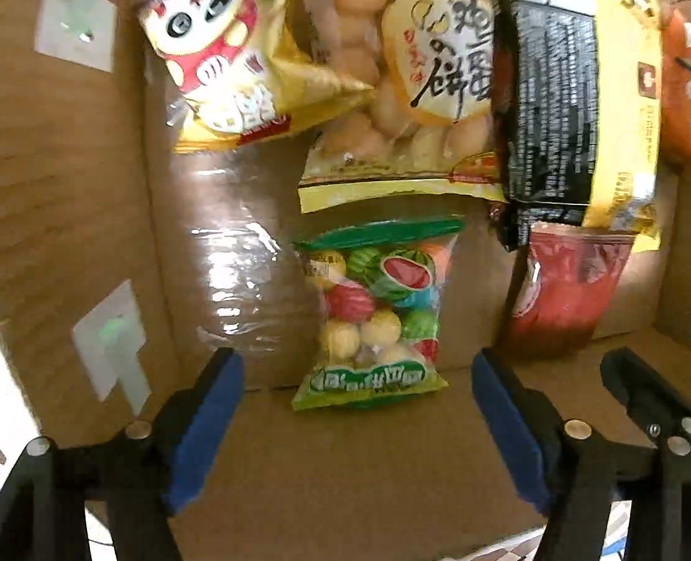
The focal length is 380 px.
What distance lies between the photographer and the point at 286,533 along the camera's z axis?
104 mm

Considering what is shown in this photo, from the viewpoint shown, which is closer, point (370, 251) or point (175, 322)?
point (370, 251)

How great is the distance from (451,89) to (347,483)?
0.143 meters

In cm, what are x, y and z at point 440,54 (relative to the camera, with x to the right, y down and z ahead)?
(3.1, -7.4, 10.7)

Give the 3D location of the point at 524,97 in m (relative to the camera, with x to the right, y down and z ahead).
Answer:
(0.067, -0.068, 0.120)

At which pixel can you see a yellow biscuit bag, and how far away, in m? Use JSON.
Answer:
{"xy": [409, 77], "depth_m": 0.112}

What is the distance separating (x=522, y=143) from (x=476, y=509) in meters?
0.133

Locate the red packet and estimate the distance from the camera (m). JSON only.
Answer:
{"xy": [565, 291], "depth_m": 0.156}

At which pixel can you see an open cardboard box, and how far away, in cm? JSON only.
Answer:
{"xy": [61, 176], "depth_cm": 9.5}

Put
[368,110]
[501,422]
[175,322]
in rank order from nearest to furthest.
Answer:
[501,422] < [368,110] < [175,322]

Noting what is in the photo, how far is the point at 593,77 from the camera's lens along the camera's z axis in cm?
11.2

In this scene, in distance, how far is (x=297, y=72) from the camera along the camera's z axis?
0.105m

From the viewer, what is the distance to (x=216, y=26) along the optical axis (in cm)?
9.3

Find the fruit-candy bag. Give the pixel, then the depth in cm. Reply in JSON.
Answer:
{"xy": [378, 313], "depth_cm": 14.0}

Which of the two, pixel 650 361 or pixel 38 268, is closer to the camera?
pixel 38 268

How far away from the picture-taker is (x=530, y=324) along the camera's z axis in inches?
6.59

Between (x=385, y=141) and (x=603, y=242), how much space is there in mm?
109

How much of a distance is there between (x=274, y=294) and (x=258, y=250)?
21 mm

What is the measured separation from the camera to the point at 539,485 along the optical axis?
0.063 metres

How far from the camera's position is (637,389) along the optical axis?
8.5 centimetres

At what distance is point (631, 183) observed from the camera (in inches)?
5.05

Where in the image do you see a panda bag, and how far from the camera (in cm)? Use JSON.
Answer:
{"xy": [229, 64], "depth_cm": 10.1}

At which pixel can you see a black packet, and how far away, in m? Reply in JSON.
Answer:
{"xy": [546, 95], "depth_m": 0.118}
